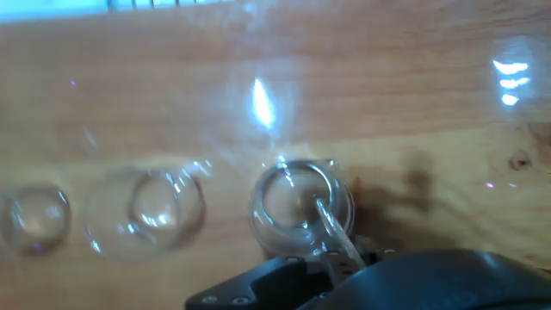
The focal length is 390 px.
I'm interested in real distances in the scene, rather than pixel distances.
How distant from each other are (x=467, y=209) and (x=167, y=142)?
333mm

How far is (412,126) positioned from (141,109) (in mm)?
293

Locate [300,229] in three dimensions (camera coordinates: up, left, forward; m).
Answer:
(-0.078, -0.020, 0.416)

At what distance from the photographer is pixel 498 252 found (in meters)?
0.428

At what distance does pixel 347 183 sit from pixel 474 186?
0.454 feet

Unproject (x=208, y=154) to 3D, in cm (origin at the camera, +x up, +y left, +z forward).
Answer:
(0.2, 7.8, 42.1)

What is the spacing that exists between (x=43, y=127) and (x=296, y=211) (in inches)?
11.24

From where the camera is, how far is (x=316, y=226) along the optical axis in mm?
413

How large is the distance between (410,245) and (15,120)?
446 millimetres

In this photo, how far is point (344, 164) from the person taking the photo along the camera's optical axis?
0.422m

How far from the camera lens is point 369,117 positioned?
42.1 centimetres

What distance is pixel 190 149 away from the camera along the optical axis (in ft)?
1.380

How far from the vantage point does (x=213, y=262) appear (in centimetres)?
42.4

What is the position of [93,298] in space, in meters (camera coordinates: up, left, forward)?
(-0.153, 0.203, 0.423)

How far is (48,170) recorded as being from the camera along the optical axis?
1.375ft

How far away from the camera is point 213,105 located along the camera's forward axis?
0.420m

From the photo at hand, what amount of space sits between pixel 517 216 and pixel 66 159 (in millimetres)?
492

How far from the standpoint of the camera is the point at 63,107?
16.47 inches
